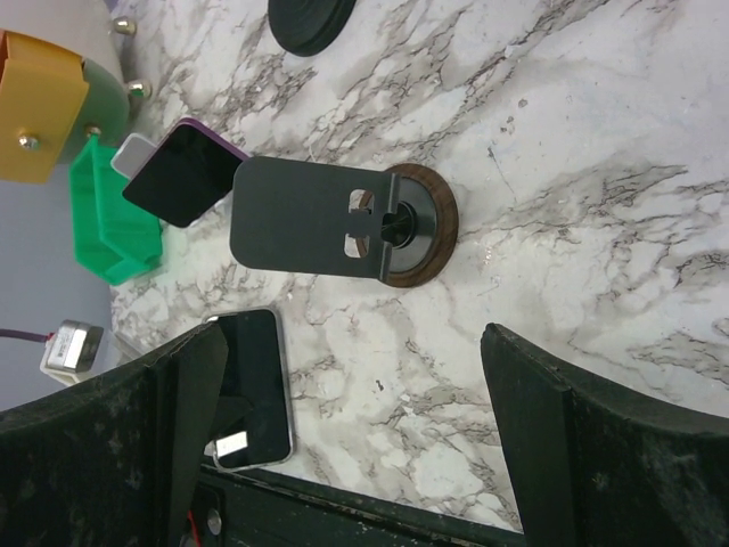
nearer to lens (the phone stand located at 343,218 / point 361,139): the phone stand located at 343,218
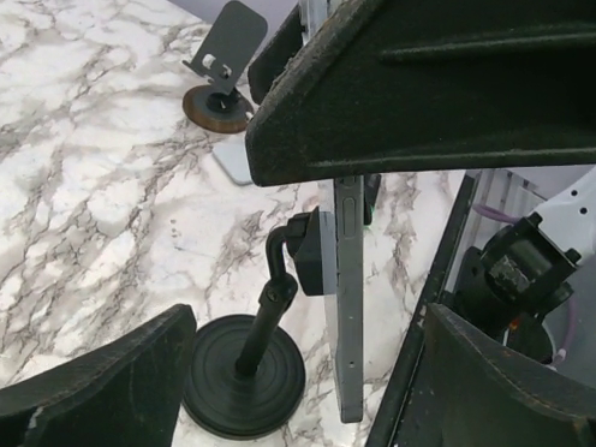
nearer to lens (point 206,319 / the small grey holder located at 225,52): point 206,319
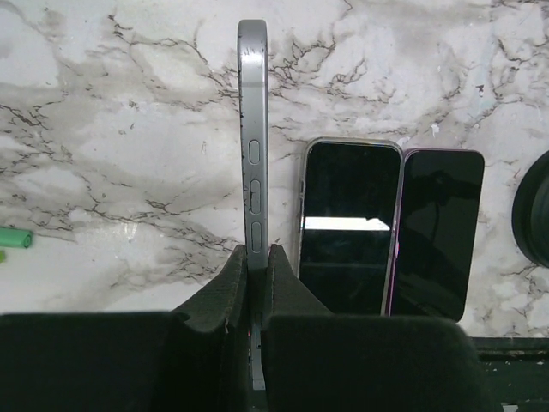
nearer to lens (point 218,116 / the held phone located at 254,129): the held phone located at 254,129
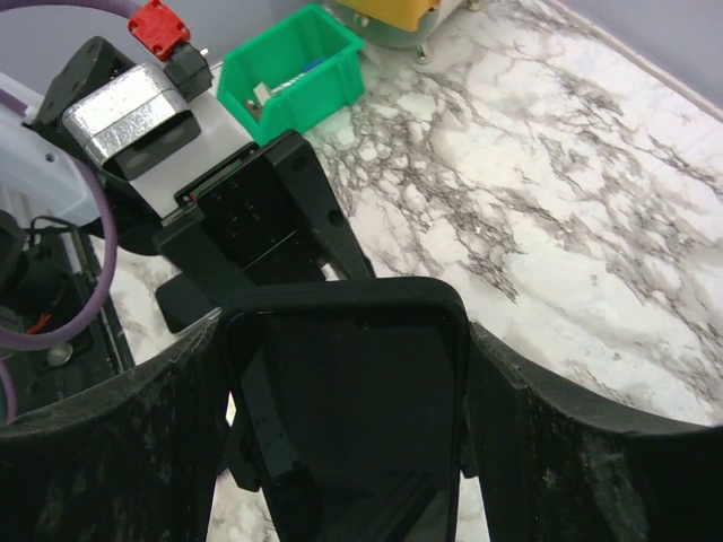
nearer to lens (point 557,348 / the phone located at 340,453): the phone located at 340,453
